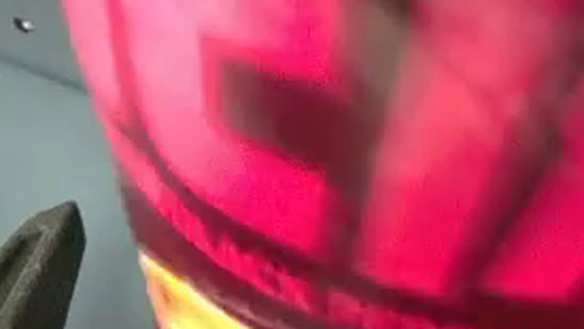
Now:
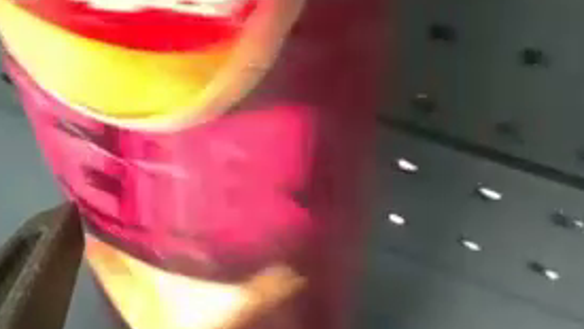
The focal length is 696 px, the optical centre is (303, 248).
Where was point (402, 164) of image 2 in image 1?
hidden
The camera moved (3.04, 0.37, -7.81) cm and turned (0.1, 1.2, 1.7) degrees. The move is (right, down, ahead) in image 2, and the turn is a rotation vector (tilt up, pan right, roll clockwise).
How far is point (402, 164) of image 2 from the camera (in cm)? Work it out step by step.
Match in image 1: hidden, so can't triangulate
Depth by eye ≈ 27.6 cm
